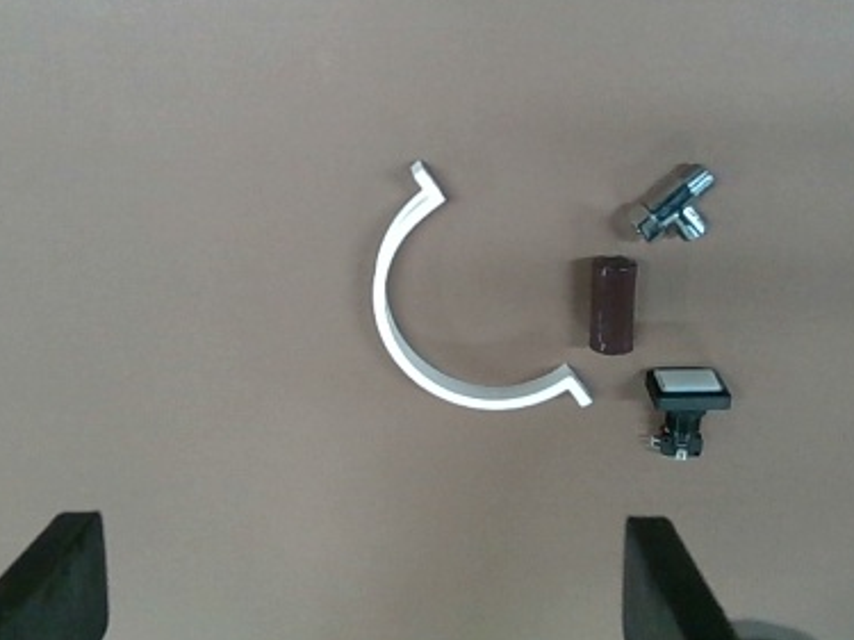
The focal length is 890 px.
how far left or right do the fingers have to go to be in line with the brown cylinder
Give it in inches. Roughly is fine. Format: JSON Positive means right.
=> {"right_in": 5}
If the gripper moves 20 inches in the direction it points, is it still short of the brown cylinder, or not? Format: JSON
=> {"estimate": false}
